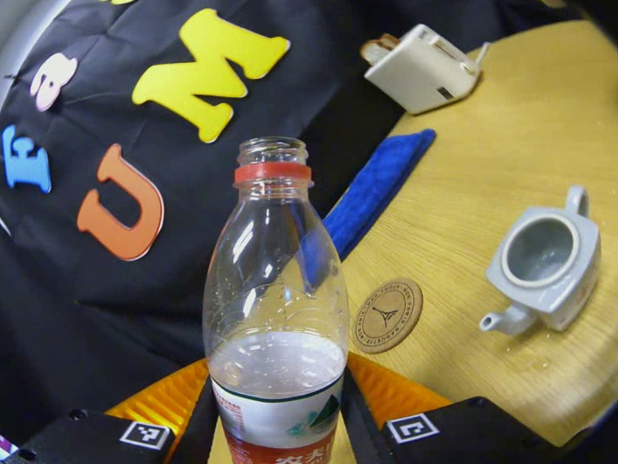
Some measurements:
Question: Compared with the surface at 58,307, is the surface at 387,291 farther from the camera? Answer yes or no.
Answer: No.

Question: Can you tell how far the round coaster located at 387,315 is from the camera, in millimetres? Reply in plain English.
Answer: About 274 millimetres.

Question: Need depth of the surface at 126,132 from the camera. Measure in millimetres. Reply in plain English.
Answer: 554 millimetres, roughly.

